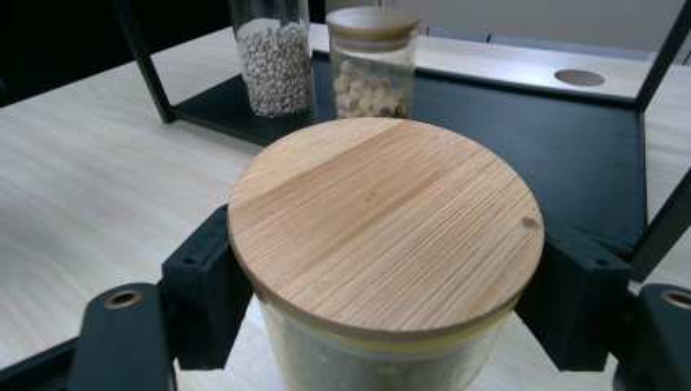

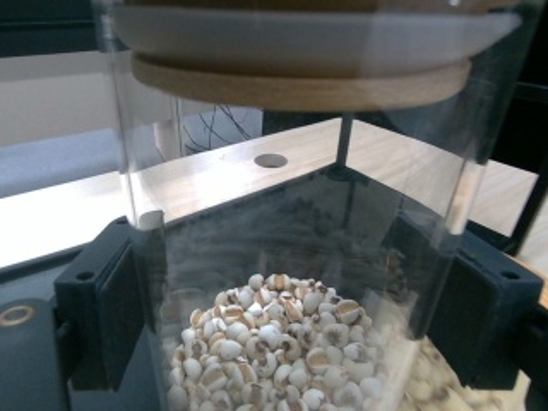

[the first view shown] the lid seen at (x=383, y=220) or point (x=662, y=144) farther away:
point (x=662, y=144)
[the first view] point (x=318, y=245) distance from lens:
7.4 cm
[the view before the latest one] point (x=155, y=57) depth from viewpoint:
57.3 cm
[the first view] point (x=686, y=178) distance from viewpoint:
17.5 cm
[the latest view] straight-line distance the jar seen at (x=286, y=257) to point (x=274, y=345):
1.9 cm
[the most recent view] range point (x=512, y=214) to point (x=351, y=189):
44.8 cm
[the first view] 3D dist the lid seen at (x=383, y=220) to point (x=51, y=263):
26.7 cm
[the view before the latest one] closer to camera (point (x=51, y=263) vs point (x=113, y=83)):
point (x=51, y=263)
